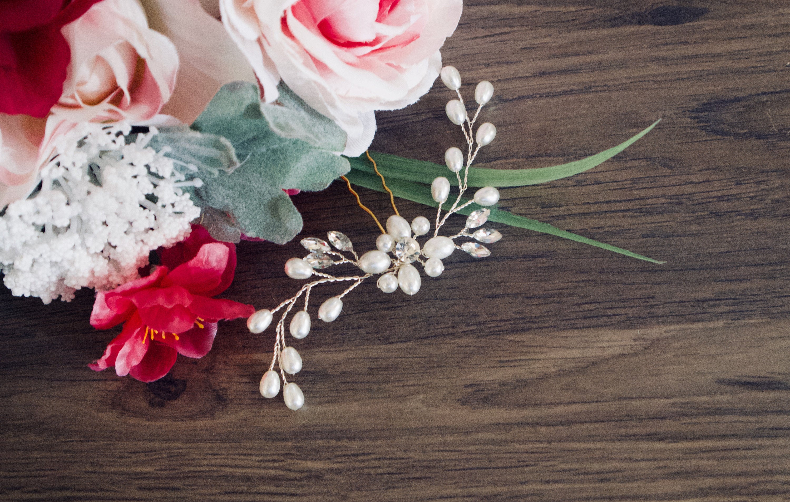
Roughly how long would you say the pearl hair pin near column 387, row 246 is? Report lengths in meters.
I'd guess 0.110 meters.

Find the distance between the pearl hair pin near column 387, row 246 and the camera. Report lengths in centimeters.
Close to 19.6 centimeters.

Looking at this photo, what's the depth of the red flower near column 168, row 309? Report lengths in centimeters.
18.0 centimeters from the camera.

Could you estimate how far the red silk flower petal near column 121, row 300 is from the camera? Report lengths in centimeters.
That's 17.7 centimeters.

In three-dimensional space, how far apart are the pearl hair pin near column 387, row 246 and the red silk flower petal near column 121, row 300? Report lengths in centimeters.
Estimated: 7.8 centimeters.

